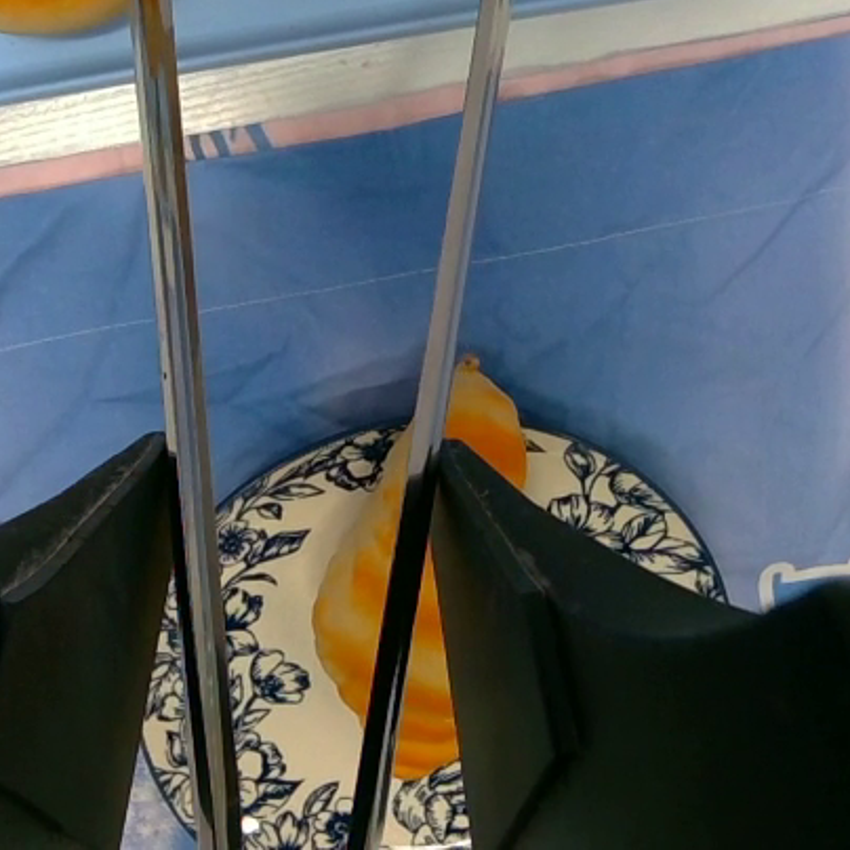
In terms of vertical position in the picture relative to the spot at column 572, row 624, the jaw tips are further up.
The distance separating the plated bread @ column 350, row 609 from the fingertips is 12.5 centimeters.
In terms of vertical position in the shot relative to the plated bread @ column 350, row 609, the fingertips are further up.
